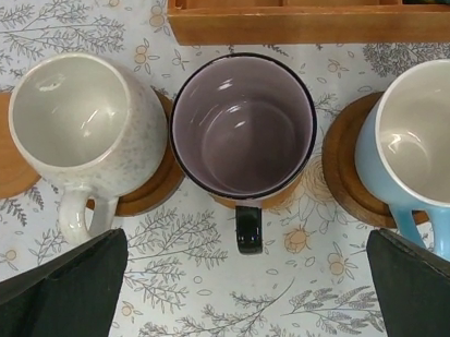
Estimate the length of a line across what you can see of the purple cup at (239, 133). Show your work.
Real size ≈ 8.9 cm
Endpoints: (209, 192), (277, 61)
Apparent size = √((277 - 209)² + (192 - 61)²) = 148 px
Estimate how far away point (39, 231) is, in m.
0.35
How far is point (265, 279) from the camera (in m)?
0.34
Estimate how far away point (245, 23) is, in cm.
32.5
